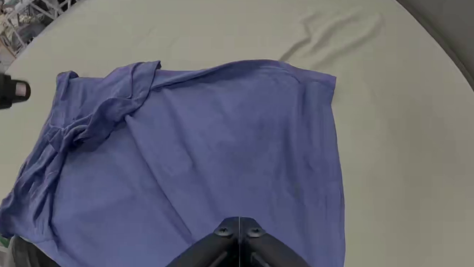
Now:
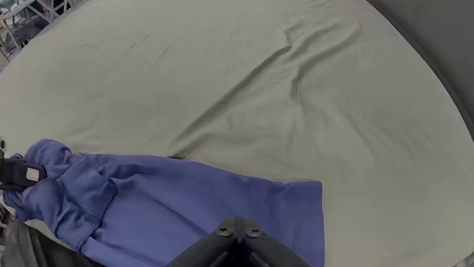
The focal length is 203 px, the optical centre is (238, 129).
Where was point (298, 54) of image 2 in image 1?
[319, 48]
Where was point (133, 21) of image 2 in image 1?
[141, 14]
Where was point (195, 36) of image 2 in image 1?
[206, 28]
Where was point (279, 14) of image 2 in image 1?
[294, 4]
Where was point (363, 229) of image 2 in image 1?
[387, 240]
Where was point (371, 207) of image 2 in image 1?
[396, 216]
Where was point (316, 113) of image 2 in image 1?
[340, 112]
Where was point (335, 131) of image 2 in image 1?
[360, 131]
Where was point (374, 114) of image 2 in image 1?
[399, 112]
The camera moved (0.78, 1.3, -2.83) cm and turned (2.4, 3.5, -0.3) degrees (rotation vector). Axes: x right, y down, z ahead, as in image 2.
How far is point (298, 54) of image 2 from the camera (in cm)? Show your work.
Match in image 1: (319, 48)
Lens distortion: too large to triangulate
Depth by eye ≈ 43.9 cm
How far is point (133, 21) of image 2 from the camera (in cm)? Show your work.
Match in image 1: (141, 14)
Lens distortion: too large to triangulate
Depth by eye ≈ 60.2 cm
